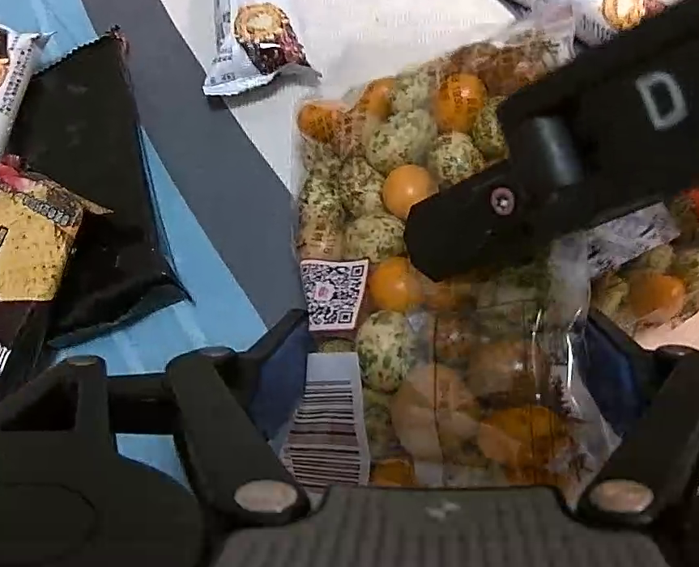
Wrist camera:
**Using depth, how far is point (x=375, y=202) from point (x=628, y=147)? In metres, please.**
0.104 m

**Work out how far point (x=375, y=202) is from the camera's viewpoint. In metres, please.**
0.164 m

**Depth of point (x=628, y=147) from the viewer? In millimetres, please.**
63 mm

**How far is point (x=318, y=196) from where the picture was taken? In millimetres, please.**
175 mm

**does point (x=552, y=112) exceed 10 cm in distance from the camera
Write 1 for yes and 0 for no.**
0

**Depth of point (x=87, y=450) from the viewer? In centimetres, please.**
7.2 cm

